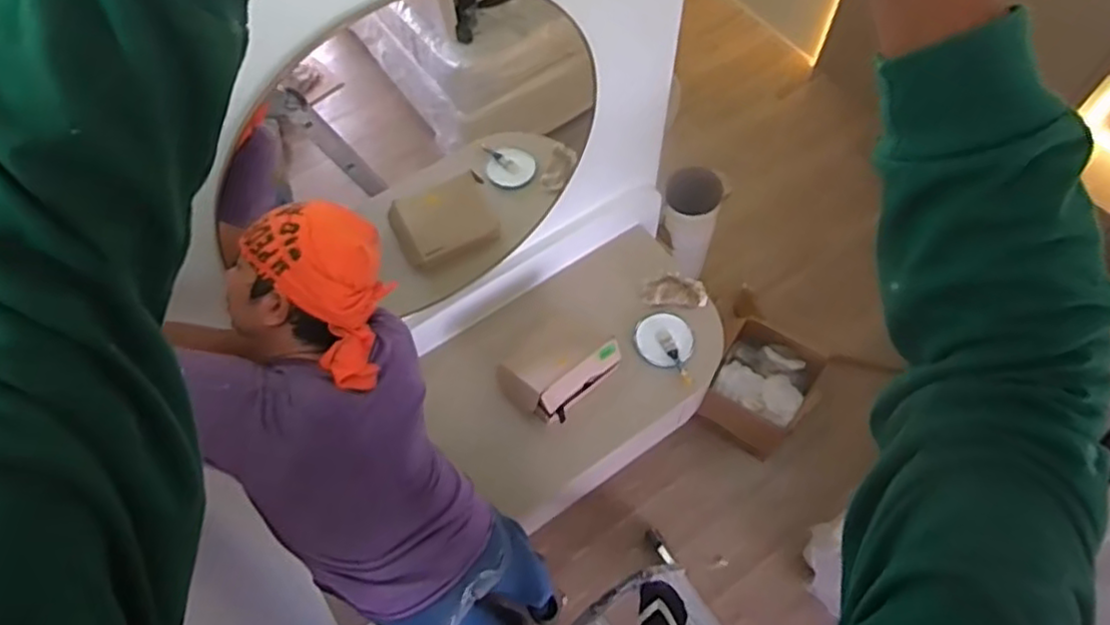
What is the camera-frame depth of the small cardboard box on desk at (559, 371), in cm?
181.2
